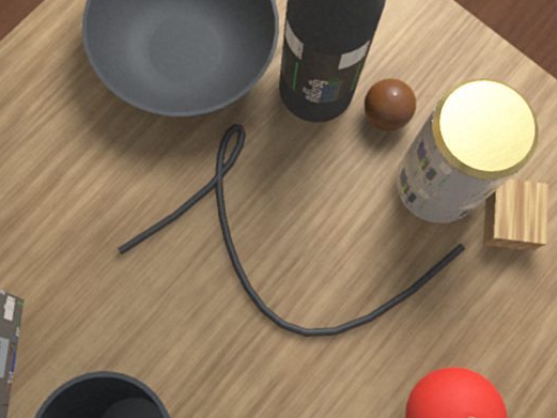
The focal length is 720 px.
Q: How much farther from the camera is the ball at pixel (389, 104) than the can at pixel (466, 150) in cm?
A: by 9.6 cm
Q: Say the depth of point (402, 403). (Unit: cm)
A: Roughly 51.2 cm.
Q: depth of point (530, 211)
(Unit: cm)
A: The depth is 52.6 cm.
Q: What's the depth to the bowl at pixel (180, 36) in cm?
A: I'd say 57.3 cm.
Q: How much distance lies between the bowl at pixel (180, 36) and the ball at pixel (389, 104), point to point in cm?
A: Approximately 17.7 cm.
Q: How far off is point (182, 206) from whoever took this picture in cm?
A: 53.7 cm or so.
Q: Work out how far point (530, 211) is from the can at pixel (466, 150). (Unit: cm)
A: Looks like 12.3 cm.
